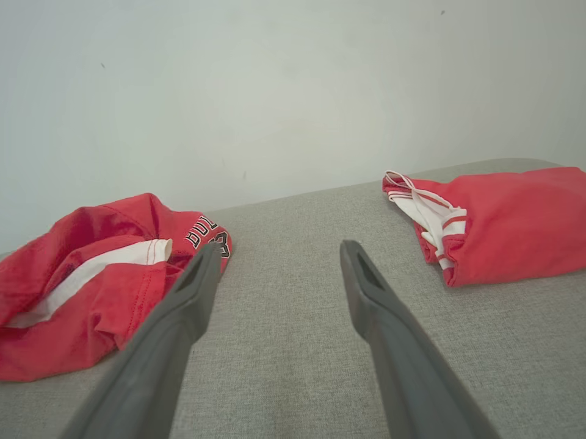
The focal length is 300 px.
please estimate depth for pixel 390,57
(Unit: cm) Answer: 50.8 centimetres
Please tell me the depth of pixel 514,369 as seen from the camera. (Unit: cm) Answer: 16.3 centimetres
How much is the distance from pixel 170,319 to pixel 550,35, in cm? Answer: 68.6 centimetres
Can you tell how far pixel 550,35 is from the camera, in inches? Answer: 19.0 inches
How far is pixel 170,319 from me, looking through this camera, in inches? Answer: 2.9 inches
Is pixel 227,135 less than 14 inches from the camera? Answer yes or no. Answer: no
